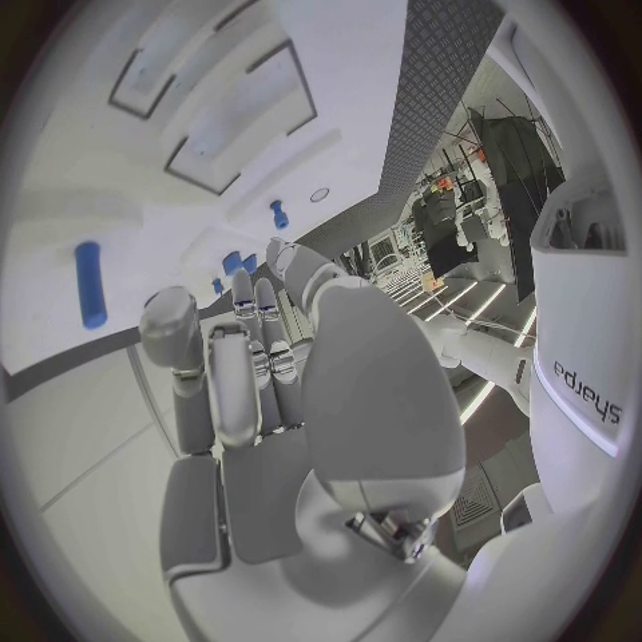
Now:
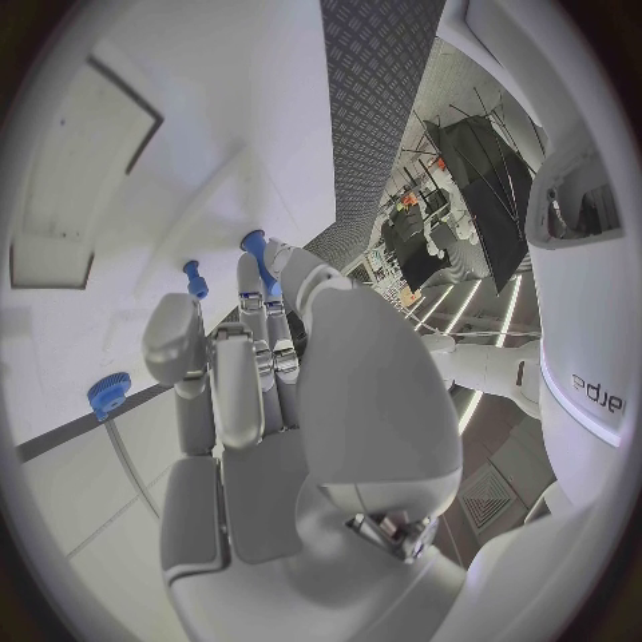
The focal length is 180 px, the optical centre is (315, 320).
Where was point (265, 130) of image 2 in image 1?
[349, 125]
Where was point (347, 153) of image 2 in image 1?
[395, 143]
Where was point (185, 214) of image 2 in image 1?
[286, 165]
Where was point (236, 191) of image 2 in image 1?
[320, 158]
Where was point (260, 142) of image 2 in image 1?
[344, 131]
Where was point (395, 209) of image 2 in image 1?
[429, 189]
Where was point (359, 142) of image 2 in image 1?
[405, 137]
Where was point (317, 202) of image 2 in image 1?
[367, 175]
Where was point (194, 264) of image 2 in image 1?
[278, 202]
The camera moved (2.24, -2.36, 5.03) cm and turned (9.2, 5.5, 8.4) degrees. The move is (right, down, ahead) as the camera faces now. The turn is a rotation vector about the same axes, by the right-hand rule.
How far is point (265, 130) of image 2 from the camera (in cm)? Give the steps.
Match in image 1: (349, 125)
Lens distortion: too large to triangulate
Depth ≈ 6.5 cm
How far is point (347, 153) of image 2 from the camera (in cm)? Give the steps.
Match in image 1: (395, 143)
Lens distortion: too large to triangulate
Depth ≈ 12.0 cm
